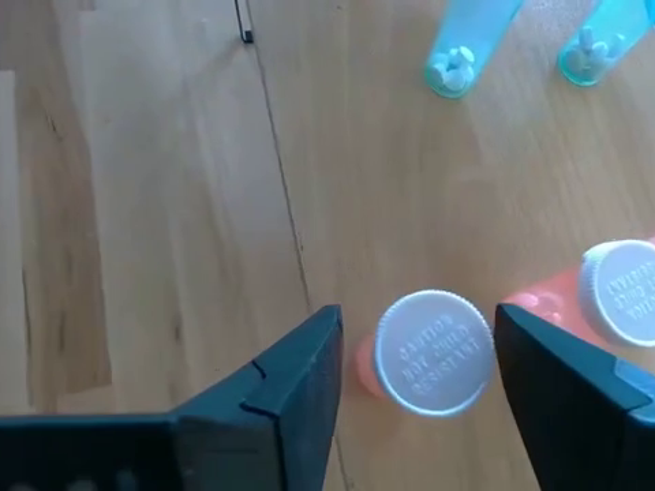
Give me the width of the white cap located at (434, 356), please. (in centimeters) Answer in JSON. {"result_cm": 2.6}
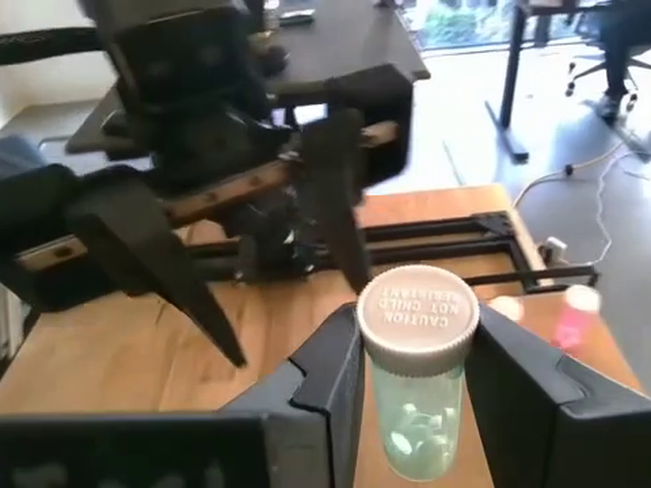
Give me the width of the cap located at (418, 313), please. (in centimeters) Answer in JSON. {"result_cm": 2.5}
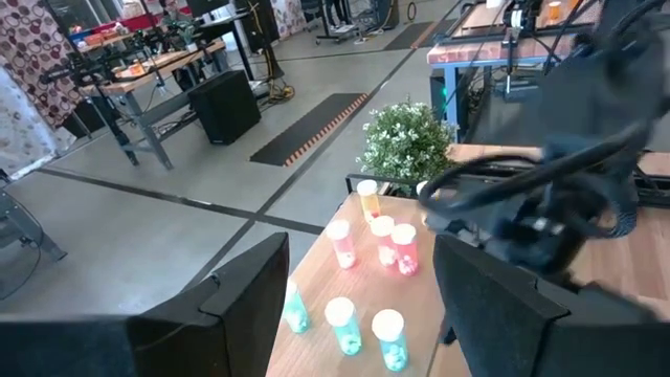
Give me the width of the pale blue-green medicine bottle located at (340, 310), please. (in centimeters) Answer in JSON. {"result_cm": 2.4}
